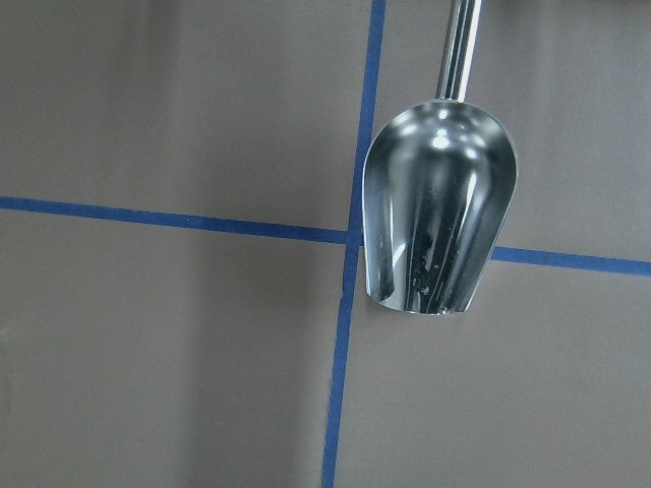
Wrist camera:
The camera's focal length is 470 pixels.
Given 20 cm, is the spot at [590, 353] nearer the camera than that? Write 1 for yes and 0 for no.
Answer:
0
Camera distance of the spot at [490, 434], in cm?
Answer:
Roughly 34.6 cm from the viewpoint.
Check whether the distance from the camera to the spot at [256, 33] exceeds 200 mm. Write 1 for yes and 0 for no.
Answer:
1
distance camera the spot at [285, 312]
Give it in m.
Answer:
Close to 0.357 m.
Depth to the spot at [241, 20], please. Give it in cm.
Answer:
Maybe 35.3 cm.
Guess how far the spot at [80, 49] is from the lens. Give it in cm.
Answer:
Approximately 36.5 cm.
